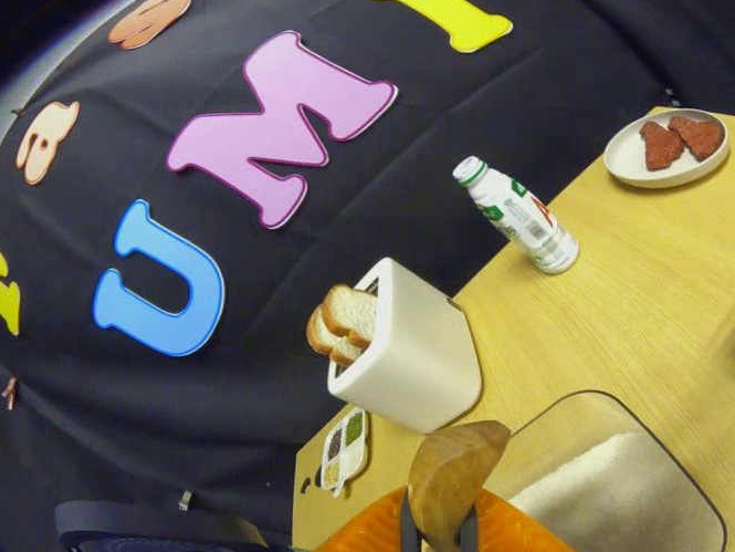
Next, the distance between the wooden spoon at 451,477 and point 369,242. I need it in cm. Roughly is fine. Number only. 61
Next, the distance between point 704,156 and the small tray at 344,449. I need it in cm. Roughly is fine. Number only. 75
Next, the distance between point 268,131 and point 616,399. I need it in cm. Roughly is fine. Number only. 70
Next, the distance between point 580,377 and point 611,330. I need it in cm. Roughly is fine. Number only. 7
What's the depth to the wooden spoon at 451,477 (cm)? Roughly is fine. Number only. 9
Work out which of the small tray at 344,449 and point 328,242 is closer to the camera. small tray at 344,449
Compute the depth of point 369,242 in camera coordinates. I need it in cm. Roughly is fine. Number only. 68
